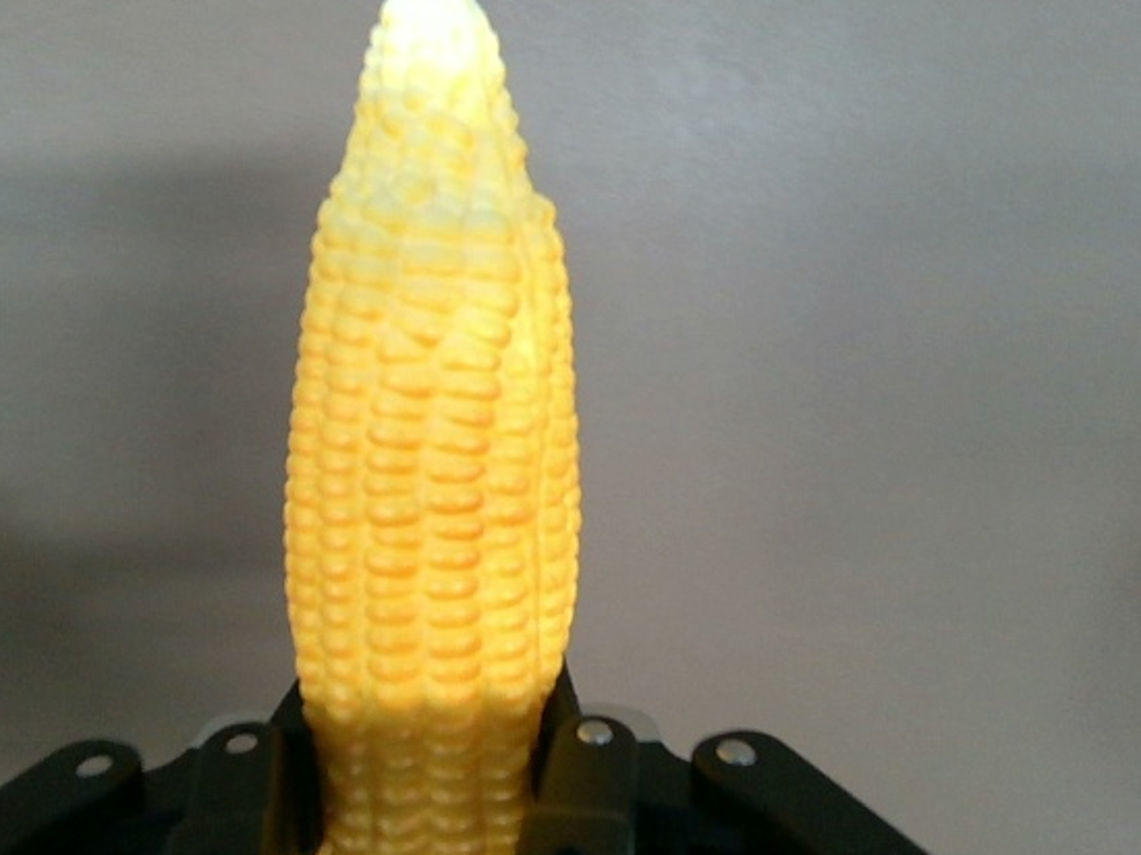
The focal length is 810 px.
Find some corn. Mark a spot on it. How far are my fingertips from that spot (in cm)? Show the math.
Where the fingertips would meet: at (441, 663), depth ≈ 16.4 cm
Corn: at (432, 459), depth ≈ 10.6 cm
Ahead = object depth − fingertip depth = 10.6 − 16.4 = -5.8 cm
Right of the fingertips ≈ 0.3 cm
Down from the fingertips ≈ -4.8 cm
Total distance = √(ahead² + right² + down²) = √((-5.8)² + 0.3² + (-4.8)²) = 7.5 cm
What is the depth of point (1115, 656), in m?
0.402
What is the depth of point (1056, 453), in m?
0.370
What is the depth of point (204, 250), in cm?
33.2
